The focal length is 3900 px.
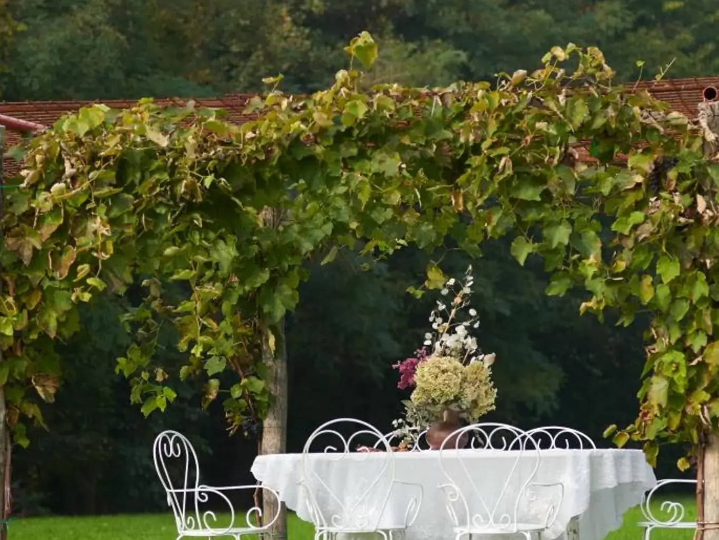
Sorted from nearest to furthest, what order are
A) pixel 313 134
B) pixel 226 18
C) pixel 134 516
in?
1. pixel 313 134
2. pixel 134 516
3. pixel 226 18

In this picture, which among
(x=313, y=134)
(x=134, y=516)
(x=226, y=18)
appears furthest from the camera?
(x=226, y=18)

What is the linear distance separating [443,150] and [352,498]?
2.21m

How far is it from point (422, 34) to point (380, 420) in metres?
5.52

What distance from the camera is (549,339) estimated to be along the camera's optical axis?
58.9m

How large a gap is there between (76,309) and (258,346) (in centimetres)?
230

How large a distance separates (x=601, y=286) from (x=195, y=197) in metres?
1.77

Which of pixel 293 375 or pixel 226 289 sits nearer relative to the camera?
pixel 226 289

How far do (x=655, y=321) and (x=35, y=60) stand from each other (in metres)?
26.8

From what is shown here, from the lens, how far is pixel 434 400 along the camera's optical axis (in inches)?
779

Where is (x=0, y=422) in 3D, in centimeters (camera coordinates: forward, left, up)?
(1716, 158, -67)

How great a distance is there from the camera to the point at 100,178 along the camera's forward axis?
16517mm

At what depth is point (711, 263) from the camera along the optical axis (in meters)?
16.0

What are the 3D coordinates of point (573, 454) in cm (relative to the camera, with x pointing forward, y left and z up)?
(1763, -96, -83)

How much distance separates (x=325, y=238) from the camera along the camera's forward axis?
1783 cm

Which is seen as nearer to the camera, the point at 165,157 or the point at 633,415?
the point at 165,157

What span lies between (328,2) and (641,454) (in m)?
37.4

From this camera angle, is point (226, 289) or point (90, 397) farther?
point (90, 397)

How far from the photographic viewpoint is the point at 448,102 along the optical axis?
650 inches

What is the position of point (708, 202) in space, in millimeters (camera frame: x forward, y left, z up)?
(15972, -1425, 274)

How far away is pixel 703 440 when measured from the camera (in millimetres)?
16507

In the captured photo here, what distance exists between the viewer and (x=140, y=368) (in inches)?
895

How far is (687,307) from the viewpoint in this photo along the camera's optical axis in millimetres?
16019
